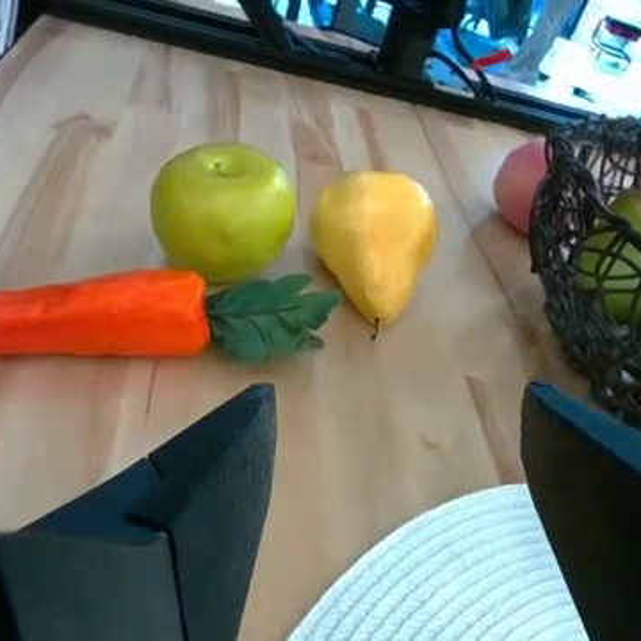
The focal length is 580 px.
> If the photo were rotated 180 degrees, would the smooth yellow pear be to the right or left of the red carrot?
Left.
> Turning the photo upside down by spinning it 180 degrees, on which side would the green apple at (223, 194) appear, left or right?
Right.
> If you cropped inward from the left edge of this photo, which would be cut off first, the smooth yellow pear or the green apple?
The green apple.
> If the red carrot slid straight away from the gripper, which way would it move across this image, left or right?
Left.
